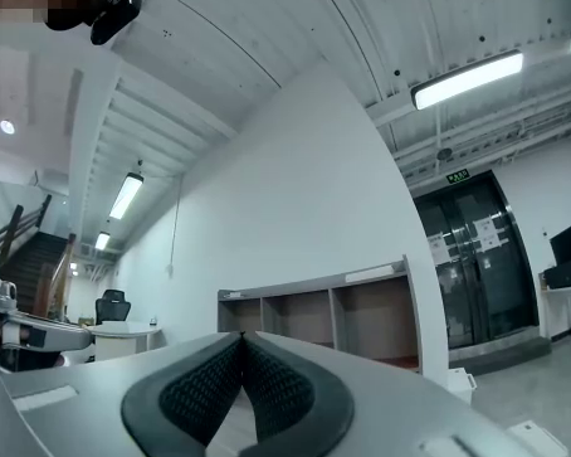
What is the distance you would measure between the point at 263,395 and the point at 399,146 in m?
2.826

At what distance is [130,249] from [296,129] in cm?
377.9

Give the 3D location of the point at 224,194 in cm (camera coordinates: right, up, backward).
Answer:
(-46.8, 27.1, -141.8)

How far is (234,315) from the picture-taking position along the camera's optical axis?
3.136ft

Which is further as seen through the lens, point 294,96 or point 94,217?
point 94,217

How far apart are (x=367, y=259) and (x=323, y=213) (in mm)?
288

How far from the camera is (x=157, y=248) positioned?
198.8 centimetres

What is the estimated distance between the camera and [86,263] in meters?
3.089

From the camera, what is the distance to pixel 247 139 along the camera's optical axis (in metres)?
1.480

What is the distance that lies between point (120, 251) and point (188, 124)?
12.741 ft

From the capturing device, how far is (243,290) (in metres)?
0.999

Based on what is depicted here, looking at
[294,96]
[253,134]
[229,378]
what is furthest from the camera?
[253,134]

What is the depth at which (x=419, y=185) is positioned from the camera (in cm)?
269.7

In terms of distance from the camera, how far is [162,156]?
73.76 inches

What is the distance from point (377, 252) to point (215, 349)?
73.6 centimetres

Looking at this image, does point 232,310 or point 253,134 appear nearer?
point 232,310

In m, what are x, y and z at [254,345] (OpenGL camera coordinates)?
(-0.015, -0.063, -0.091)

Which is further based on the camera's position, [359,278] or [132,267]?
[132,267]

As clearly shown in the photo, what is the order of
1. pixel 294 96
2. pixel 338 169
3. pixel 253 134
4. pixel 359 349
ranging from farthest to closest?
1. pixel 253 134
2. pixel 294 96
3. pixel 338 169
4. pixel 359 349

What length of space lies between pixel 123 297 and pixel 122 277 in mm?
1507

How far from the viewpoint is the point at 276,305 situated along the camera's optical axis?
829 millimetres

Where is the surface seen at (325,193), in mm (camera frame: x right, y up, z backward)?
(191, 167, -916)

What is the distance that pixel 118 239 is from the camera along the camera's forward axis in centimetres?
346.8
